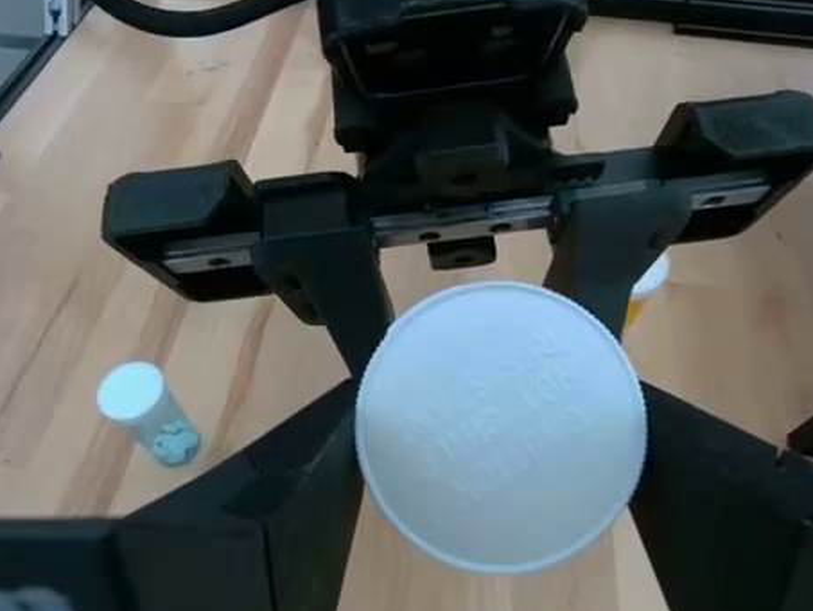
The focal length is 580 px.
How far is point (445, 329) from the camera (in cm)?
9.4
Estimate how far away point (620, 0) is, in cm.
52.4
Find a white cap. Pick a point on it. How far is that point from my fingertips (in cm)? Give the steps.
Where the fingertips would meet: at (485, 399), depth ≈ 10.9 cm
White cap: at (393, 477), depth ≈ 9.0 cm
Forward = object depth − fingertip depth = 9.0 − 10.9 = -1.9 cm
Right of the fingertips ≈ -1.6 cm
Down from the fingertips ≈ 0.9 cm
Straight-line distance = √(forward² + right² + down²) = √((-1.9)² + (-1.6)² + 0.9²) = 2.6 cm
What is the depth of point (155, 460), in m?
0.28
